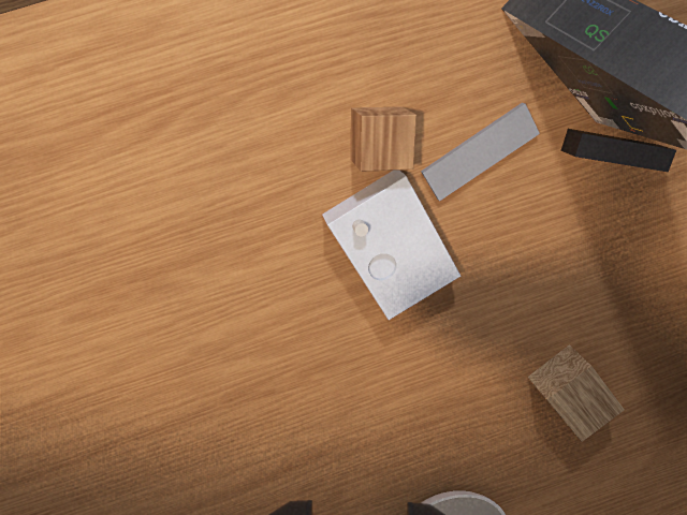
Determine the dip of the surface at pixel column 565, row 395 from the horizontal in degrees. about 1°
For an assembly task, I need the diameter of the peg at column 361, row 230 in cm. about 0.9 centimetres
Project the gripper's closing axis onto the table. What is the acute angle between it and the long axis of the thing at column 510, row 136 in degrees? about 32°
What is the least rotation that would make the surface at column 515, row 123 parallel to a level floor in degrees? about 0°
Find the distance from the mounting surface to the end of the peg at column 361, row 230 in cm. about 0.9 centimetres
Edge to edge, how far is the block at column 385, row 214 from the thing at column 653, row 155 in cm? about 11.2 centimetres
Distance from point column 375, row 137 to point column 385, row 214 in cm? about 5.8 centimetres
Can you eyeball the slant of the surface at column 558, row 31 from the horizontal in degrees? about 56°
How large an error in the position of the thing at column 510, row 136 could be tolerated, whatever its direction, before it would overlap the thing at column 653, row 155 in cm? about 2.4 centimetres
